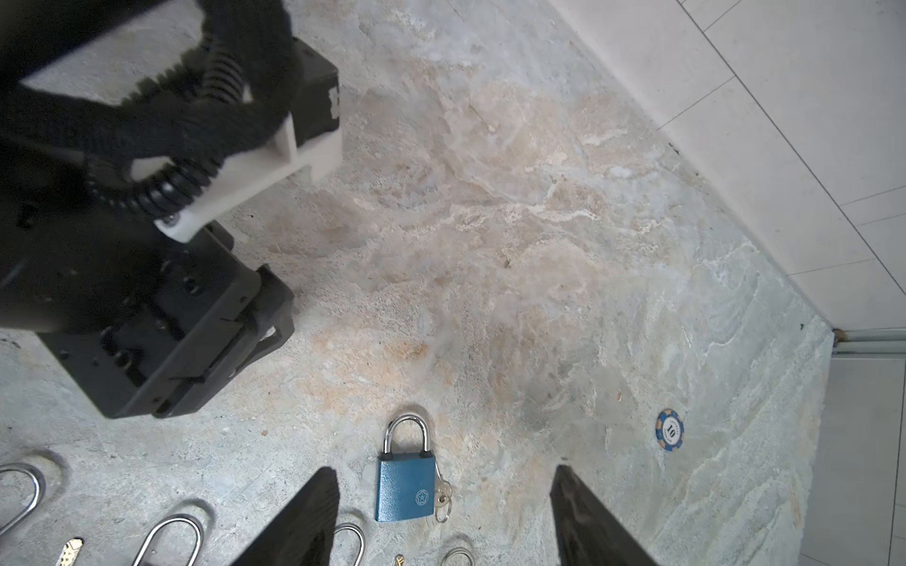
**Question:** With columns numbered from the right edge, is the column shift that would bring the curved steel shackle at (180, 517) to the centre negative or positive?
[1] positive
[2] negative
**Answer:** 2

**Question:** Which side of the curved steel shackle do I put my fingers on to slide it farther from the gripper, right or left, in the camera view?
[1] left
[2] right
**Answer:** 2

